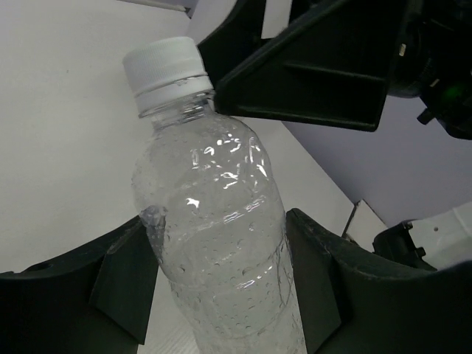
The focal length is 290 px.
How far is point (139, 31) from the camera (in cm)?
62.2
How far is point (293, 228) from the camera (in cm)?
13.1
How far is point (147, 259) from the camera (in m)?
0.115
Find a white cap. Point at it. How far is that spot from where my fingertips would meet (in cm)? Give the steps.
Where the fingertips would meet: pixel (226, 212), depth ≈ 14.9 cm
White cap: pixel (166, 62), depth ≈ 10.0 cm
Ahead = object depth - fingertip depth = 10.0 - 14.9 = -4.9 cm
Right of the fingertips ≈ -1.9 cm
Down from the fingertips ≈ -5.7 cm
Straight-line distance = sqrt(ahead^2 + right^2 + down^2) = sqrt((-4.9)^2 + (-1.9)^2 + (-5.7)^2) = 7.8 cm
